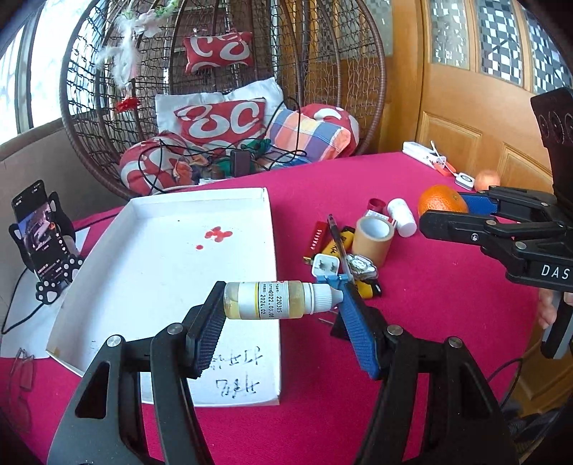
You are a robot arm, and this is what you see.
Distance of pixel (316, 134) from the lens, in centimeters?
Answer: Around 57.8cm
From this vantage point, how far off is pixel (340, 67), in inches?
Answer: Around 26.1in
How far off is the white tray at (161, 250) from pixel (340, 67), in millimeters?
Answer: Around 873mm
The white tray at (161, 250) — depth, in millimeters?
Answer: Around 283mm
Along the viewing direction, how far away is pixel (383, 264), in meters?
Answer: Around 0.267m
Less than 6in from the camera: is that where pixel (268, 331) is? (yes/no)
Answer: No
